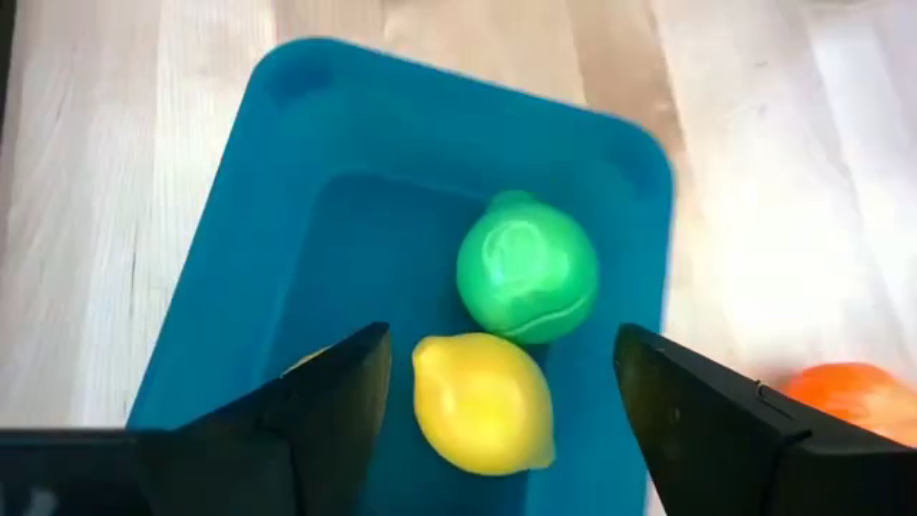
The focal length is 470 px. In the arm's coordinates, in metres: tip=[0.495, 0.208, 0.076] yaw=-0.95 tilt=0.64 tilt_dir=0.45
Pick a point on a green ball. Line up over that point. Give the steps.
Green ball: at (526, 268)
Spot straight below the gripper: (482, 355)
Gap right in the picture ≈ 0.013 m
Gap up in the picture ≈ 0.026 m
Picture right, in the arm's axes = (cos(yaw), sin(yaw)) = (cos(-0.95), sin(-0.95)) = (0.582, -0.813)
Picture up, in the arm's axes = (-sin(yaw), cos(yaw)) = (0.813, 0.582)
Move = gap right · picture right + gap up · picture up = 0.013 · (0.582, -0.813) + 0.026 · (0.813, 0.582) = (0.029, 0.005) m
New position = tip + move = (0.495, 0.208) + (0.029, 0.005) = (0.524, 0.213) m
Length of the move = √(0.029² + 0.005²) = 0.029 m
Lined up before moving (within 0.02 m)? 0.029 ≥ 0.02, so no
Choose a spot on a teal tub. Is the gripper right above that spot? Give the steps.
Teal tub: at (260, 244)
Spot straight below the gripper: (482, 355)
Gap right in the picture ≈ -0.070 m
Gap up in the picture ≈ 0.034 m
Picture right, in the arm's axes = (cos(yaw), sin(yaw)) = (cos(-0.95), sin(-0.95)) = (0.582, -0.813)
Picture up, in the arm's axes = (-sin(yaw), cos(yaw)) = (0.813, 0.582)
Move = gap right · picture right + gap up · picture up = -0.070 · (0.582, -0.813) + 0.034 · (0.813, 0.582) = (-0.013, 0.077) m
New position = tip + move = (0.495, 0.208) + (-0.013, 0.077) = (0.482, 0.285) m
Length of the move = √((-0.013)² + 0.077²) = 0.078 m
Lined up (within 0.02 m)? 0.078 ≥ 0.02, so no
